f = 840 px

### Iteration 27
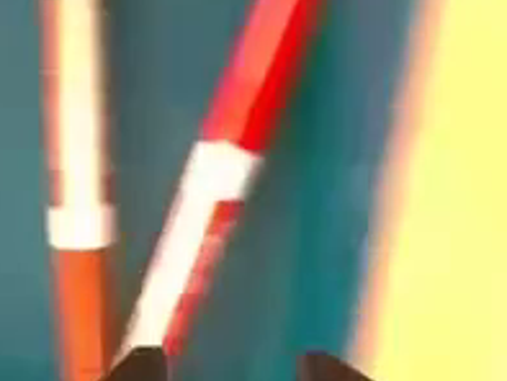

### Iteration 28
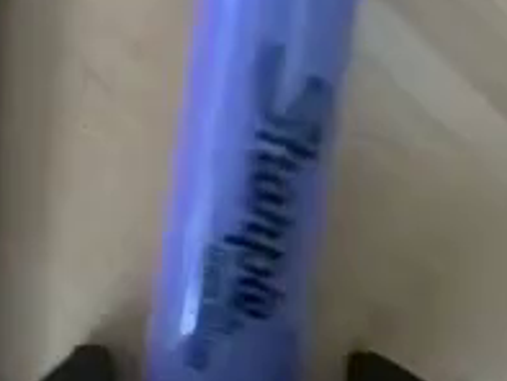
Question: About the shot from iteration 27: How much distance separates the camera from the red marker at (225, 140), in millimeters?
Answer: 191 mm

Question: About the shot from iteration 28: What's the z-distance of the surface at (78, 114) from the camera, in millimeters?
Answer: 83 mm

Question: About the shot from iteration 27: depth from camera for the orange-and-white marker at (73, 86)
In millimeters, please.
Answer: 187 mm

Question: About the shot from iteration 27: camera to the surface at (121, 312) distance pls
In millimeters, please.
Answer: 210 mm

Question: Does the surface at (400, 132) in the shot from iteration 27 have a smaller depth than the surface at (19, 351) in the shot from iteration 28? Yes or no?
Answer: no

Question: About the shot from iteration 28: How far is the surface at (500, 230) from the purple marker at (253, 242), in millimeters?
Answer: 29 mm

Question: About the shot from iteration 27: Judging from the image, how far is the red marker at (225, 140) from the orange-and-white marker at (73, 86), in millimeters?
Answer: 36 mm

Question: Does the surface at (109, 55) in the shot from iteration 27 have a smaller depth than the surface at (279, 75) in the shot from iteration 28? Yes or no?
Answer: no

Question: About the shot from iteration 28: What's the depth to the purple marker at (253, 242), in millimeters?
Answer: 76 mm

